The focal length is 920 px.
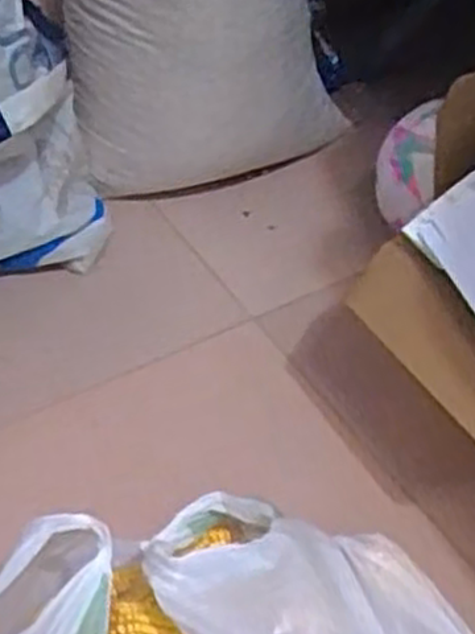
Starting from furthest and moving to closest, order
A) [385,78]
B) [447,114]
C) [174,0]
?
[385,78], [174,0], [447,114]

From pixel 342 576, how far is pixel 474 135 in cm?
43.2

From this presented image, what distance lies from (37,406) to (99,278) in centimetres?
19.4

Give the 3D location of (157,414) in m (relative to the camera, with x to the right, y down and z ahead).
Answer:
(-0.086, 0.102, 0.999)

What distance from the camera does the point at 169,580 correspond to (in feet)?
2.208

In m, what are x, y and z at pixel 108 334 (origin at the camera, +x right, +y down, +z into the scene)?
(-0.148, 0.020, 1.059)

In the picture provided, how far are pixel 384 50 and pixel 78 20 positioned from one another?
0.491 meters

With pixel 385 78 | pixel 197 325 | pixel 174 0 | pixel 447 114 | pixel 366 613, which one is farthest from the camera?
pixel 385 78

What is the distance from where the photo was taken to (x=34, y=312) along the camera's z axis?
1.081m

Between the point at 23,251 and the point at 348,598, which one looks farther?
the point at 23,251

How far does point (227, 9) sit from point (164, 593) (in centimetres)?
61.9

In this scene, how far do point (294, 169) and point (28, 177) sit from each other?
387mm

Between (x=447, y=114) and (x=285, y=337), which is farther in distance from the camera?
(x=285, y=337)

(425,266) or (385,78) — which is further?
(385,78)

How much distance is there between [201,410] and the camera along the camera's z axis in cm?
100.7

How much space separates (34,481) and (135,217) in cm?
40.1

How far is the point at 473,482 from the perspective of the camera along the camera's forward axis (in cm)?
96.6

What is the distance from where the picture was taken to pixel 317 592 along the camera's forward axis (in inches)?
25.91

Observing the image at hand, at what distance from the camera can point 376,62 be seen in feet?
4.463

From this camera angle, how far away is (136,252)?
1.151 m

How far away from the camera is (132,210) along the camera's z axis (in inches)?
47.52

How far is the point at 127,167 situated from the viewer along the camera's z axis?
3.805ft

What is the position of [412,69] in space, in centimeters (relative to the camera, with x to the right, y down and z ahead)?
(25.5, -36.2, 134.5)
